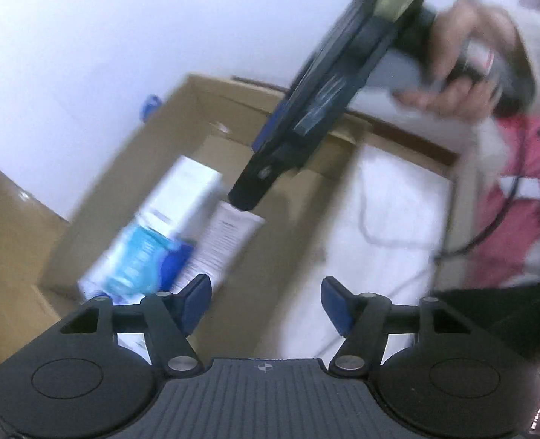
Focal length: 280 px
### Measure how far point [208, 179] and point [244, 218] are from each other. Give it in cm. No need to be exact.
Approx. 7 cm.

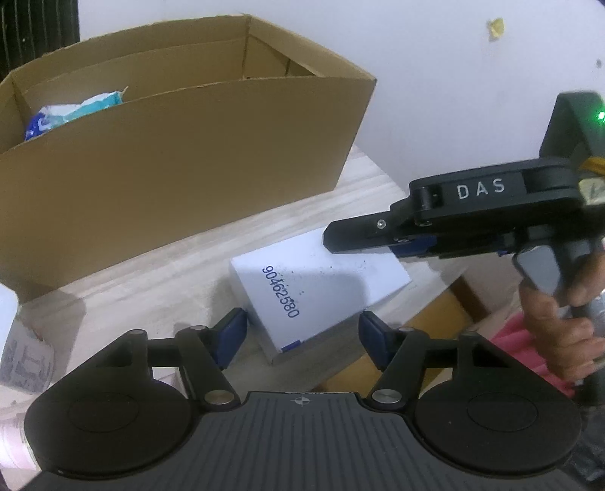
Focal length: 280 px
### Measure how far point [248, 349] and point [190, 240] are from each other. Give it in cm. No need to be exact.
Approx. 9 cm.

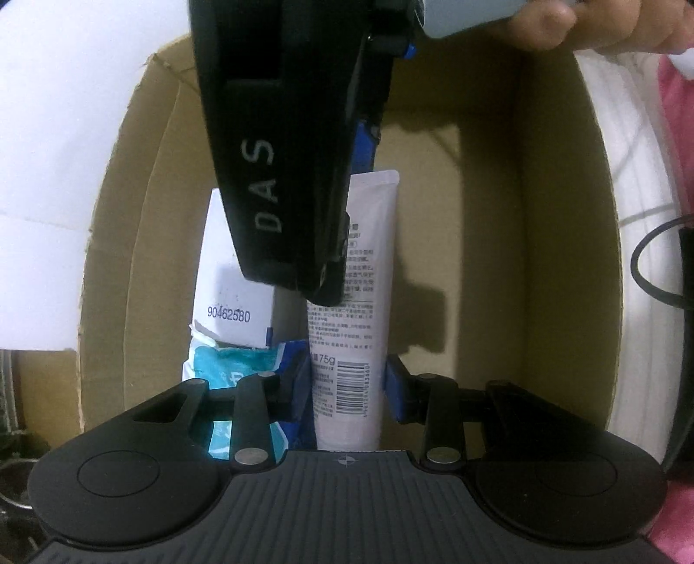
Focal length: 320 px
### Measure how far point [289, 477] and point [261, 344] are from each other. Give it in cm. No need to be exact.
Approx. 10 cm.

